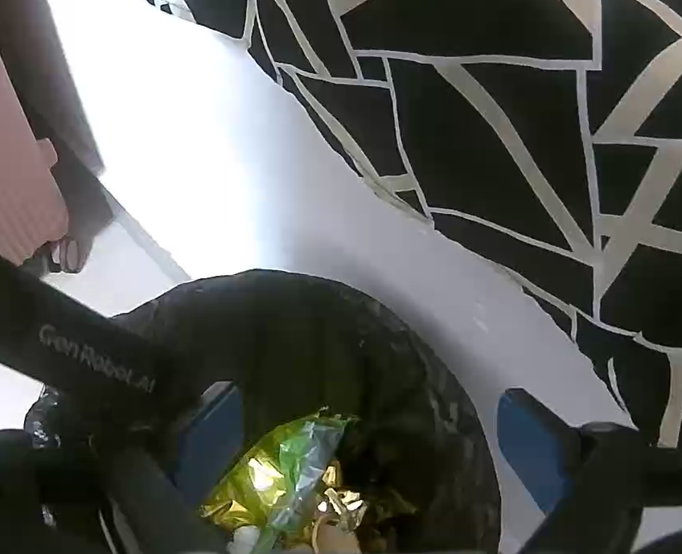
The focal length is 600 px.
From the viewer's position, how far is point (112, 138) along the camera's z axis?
2.345 ft

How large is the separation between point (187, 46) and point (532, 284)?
1.033 feet

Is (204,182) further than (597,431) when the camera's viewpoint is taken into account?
Yes

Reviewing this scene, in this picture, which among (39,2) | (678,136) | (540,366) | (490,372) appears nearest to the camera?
(678,136)

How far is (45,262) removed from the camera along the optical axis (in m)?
0.862

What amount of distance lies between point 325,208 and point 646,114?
275 mm

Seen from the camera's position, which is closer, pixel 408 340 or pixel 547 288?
pixel 547 288

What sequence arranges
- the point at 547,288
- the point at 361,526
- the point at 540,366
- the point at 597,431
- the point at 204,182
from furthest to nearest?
the point at 204,182, the point at 361,526, the point at 540,366, the point at 547,288, the point at 597,431

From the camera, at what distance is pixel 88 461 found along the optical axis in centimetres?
8.3

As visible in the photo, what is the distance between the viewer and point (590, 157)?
0.596 ft

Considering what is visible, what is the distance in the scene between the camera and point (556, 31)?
167 millimetres

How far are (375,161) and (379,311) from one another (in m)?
0.152

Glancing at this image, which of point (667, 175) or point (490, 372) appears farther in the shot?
point (490, 372)

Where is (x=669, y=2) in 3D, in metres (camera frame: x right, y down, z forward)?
(0.111, -0.093, 0.166)

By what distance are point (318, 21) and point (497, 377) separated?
0.847 ft

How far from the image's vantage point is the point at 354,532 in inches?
17.69

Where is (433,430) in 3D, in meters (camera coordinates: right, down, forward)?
(0.062, 0.105, 0.398)

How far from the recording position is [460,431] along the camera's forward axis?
1.226ft

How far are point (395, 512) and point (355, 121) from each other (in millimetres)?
329

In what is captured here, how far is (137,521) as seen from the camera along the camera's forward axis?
6.7 cm

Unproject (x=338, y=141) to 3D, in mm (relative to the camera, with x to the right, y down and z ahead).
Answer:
(-1, -66, 286)

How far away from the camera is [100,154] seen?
32.39 inches

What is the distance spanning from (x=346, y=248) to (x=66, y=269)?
2.018ft
